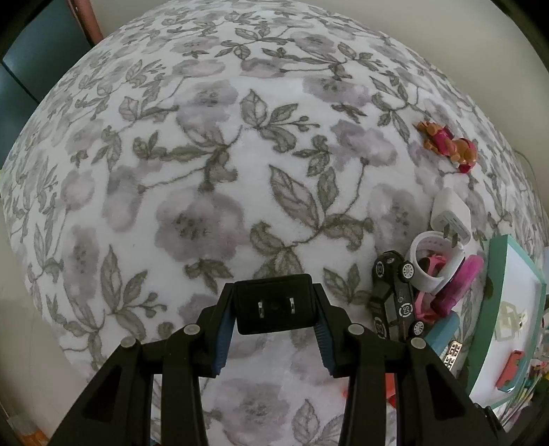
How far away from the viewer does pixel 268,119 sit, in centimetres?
18.0 centimetres.
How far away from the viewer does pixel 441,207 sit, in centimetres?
14.4 centimetres.
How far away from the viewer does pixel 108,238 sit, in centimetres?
14.6 centimetres.
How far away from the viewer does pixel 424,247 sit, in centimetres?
15.7 centimetres.
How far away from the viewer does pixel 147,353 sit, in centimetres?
6.1 centimetres.
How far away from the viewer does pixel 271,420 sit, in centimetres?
11.8 centimetres.
